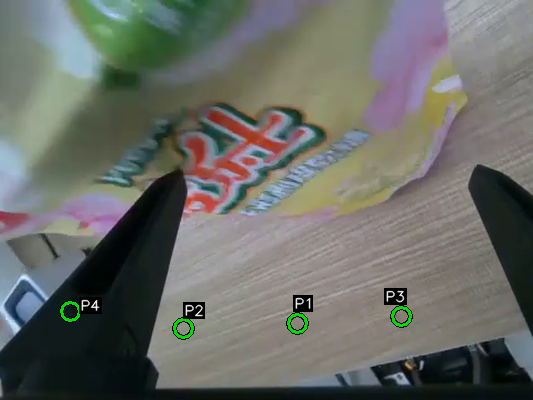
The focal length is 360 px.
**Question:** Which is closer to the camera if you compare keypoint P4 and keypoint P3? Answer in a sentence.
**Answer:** Keypoint P4 is the nearer one.

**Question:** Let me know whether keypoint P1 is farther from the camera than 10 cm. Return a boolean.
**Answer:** True

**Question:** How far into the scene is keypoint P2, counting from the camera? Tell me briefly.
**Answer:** 37.3 cm from the camera.

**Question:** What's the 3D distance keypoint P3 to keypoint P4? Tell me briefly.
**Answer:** Straight line: 22.6 cm.

